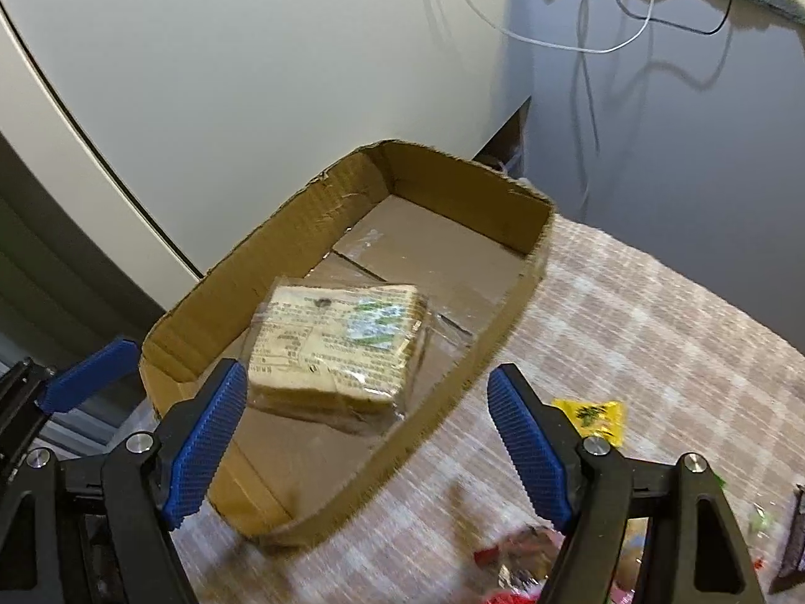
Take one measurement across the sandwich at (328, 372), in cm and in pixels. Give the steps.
Physical size ≈ 9.1 cm
Edges: (316, 421), (351, 287)
Size in the image = sqrt((351 - 316)^2 + (421 - 287)^2) = 138 px
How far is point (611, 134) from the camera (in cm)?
55.4
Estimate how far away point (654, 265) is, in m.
0.228
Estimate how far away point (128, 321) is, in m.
0.387
